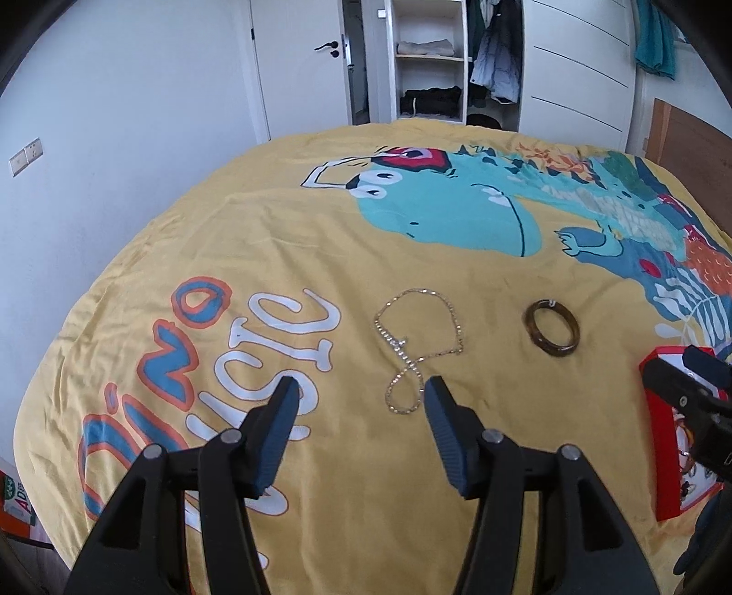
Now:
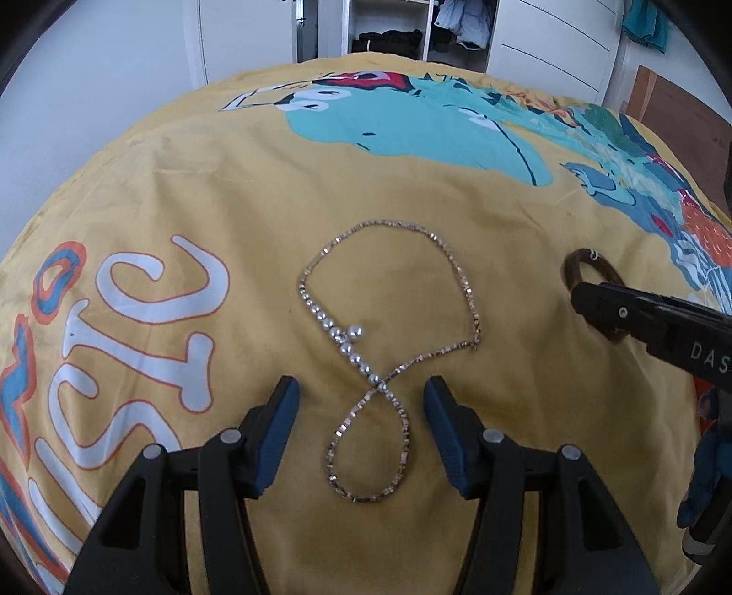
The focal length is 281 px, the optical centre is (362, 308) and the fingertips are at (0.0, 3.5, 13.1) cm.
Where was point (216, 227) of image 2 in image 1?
[328, 286]
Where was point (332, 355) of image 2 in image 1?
[391, 353]
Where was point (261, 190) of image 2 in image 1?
[351, 265]
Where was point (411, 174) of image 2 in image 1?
[438, 258]
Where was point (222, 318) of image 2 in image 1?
[337, 333]
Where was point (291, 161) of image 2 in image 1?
[366, 245]
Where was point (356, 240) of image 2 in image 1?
[404, 299]
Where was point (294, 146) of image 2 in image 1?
[367, 233]
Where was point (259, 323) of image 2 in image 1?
[356, 336]
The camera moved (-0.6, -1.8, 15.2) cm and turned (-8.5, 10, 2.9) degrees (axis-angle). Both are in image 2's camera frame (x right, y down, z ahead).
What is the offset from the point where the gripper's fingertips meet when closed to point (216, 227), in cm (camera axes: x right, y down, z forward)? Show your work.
Match in image 1: (328, 286)
Lens distortion: too large to triangulate
Depth by eye ≈ 15.2 cm
Right of the camera ≈ -9.0 cm
Down from the camera ≈ -5.0 cm
From the fingertips = (right, down, depth) - fingertips = (-9.0, -5.0, 15.2) - (0.0, 3.5, 13.1) = (-9.0, -8.5, 2.1) cm
Would the fingertips close on that exact spot? no
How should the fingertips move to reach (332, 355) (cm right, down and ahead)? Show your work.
Match in image 1: (391, 353)
Lens distortion: small
With the camera's turn undone = (391, 353) rotated by (8.5, -10, -2.9) degrees = (343, 311)
Shift in y = 311 - 355 = -44 px
Pixels from centre = 311 - 308 = 3 px
Depth = (focal length × move down - pixels from centre × move ahead) / shift = (281 × (-1.8) - 3 × 15.2) / (-44) = (-505.8 - 45.6) / (-44) = -551.4 / (-44) = 12.5 cm
Right of the camera = (x - centre x) × depth / focal length = (332 - 362) × 12.5 / 281 = -1.3 cm
Down from the camera = (y - centre y) × depth / focal length = (355 - 308) × 12.5 / 281 = 2.1 cm
From the fingertips = (right, down, depth) - fingertips = (-1.3, 2.1, 12.5) - (0.0, 3.5, 13.1) = (-1.3, -1.4, -0.6) cm
Would the fingertips close on that exact spot? maybe
